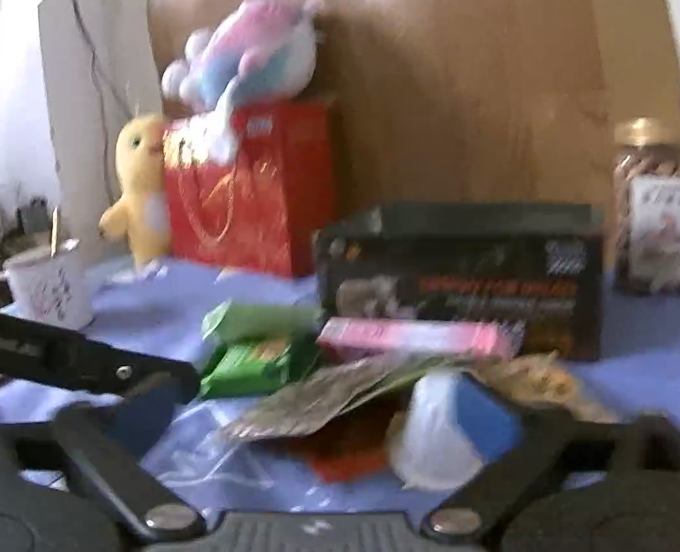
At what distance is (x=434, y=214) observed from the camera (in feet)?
1.351

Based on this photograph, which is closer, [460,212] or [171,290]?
[460,212]

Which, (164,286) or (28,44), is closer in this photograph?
(164,286)

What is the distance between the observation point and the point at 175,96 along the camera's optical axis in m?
0.561

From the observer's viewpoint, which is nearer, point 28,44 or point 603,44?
point 603,44

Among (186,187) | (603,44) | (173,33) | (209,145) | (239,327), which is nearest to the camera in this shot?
(239,327)

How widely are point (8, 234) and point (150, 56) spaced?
1.340ft

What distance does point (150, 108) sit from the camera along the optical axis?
0.734 metres

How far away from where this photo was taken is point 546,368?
23.0 cm

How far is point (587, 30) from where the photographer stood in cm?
39.0

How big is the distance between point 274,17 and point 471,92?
230 mm

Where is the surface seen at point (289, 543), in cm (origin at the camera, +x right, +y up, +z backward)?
(-0.6, -3.3, -5.3)

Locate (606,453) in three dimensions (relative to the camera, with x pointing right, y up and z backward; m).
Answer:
(0.049, -0.032, -0.074)

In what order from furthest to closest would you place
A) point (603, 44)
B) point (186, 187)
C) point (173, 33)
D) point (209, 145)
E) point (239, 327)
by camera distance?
point (173, 33), point (186, 187), point (209, 145), point (603, 44), point (239, 327)

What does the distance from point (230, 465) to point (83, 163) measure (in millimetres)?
728

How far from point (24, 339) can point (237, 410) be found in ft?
0.519

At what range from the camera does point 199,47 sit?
0.572 meters

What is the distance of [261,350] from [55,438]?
0.772 feet

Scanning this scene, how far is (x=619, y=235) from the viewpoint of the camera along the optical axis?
1.212ft

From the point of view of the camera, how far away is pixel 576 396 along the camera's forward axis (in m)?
0.205

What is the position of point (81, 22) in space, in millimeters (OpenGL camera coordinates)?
(-474, 471, -708)

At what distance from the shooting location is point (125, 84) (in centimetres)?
74.9

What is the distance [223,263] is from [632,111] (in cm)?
48.6
